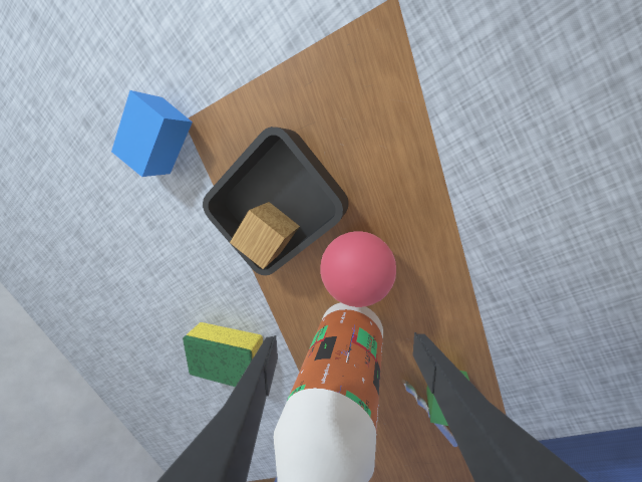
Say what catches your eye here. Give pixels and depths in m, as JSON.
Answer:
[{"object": "ball", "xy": [358, 269], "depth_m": 0.202}, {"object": "sponge", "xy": [220, 352], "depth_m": 0.317}, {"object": "tray", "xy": [279, 188], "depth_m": 0.263}, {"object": "bottle", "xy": [334, 403], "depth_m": 0.173}, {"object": "block", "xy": [264, 234], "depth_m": 0.237}]

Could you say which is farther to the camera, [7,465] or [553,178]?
[7,465]

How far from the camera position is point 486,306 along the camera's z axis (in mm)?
250

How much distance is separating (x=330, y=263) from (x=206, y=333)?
218mm

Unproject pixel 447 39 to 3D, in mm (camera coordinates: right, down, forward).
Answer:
(94, -149, 195)

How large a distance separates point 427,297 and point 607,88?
202 mm

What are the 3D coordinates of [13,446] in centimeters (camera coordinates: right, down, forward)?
(-45.5, 30.3, 38.9)

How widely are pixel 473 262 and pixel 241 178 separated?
0.778 ft

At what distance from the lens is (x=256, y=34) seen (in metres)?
0.227

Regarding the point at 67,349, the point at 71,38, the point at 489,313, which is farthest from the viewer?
the point at 67,349

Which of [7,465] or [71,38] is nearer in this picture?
[71,38]

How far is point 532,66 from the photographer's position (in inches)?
7.38

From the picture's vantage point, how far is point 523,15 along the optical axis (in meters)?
0.180

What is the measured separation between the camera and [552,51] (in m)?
0.182

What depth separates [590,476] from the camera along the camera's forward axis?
40.6 cm

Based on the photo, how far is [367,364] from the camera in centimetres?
21.5

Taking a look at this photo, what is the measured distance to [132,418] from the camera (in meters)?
0.484

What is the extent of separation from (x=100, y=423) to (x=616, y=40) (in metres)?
0.810
